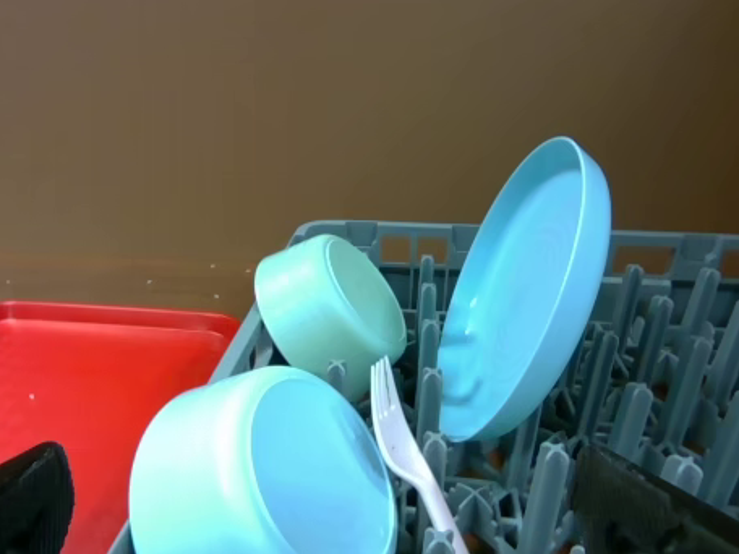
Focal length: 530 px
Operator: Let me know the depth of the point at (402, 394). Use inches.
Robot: 15.1 in
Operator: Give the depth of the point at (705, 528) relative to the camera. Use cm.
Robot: 6.8 cm
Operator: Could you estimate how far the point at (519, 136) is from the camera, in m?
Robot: 0.571 m
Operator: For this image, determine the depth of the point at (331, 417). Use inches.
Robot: 9.2 in
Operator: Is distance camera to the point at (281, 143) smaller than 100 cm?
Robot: Yes
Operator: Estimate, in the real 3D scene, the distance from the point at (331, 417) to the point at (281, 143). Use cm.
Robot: 41.8 cm
